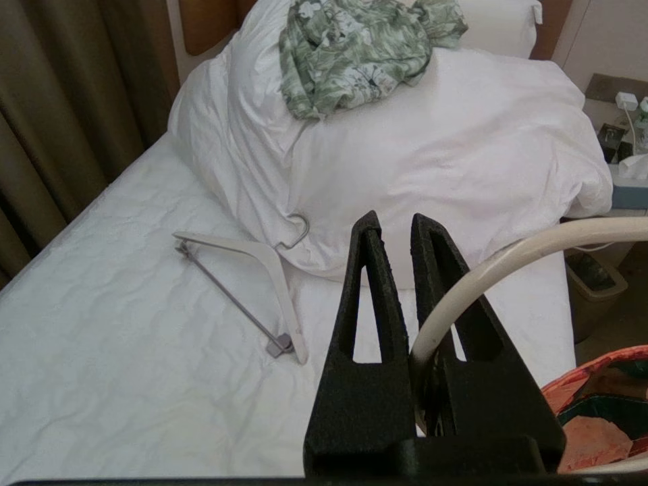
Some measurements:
* **nearer of the spot at <158, 384> and the spot at <55, 129>:** the spot at <158, 384>
* **greater camera distance (the spot at <584, 158>, the spot at <592, 332>):** the spot at <592, 332>
* **the spot at <112, 138> depth value:** 181 centimeters
* **range to the spot at <538, 306>:** 93 centimeters
* **the spot at <614, 57> depth estimate:** 133 centimeters
* **Distance (the spot at <584, 158>, the spot at <592, 332>):** 78 centimeters
